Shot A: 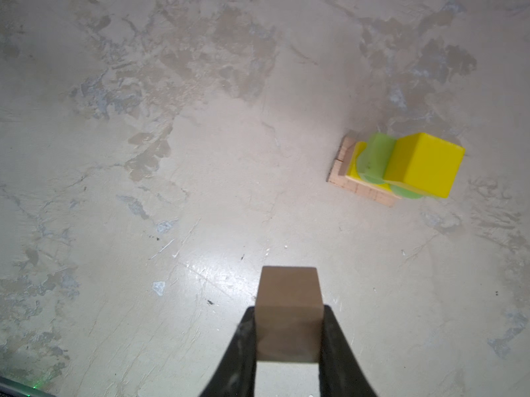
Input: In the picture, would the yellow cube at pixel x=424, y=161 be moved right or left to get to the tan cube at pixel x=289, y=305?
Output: Left
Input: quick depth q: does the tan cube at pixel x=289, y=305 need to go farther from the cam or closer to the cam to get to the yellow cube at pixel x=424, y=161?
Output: Farther
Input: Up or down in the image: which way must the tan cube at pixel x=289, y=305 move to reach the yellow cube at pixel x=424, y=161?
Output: Up
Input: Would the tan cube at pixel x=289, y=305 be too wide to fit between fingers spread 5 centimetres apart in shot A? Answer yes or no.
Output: No
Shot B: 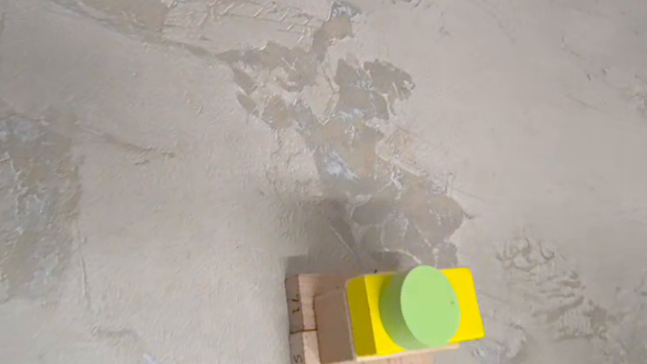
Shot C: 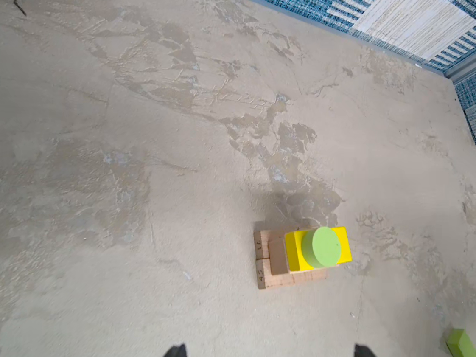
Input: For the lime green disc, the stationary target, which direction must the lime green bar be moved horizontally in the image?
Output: Left
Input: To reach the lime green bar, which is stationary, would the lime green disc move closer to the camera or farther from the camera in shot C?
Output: Farther
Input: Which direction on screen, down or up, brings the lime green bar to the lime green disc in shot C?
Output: Up
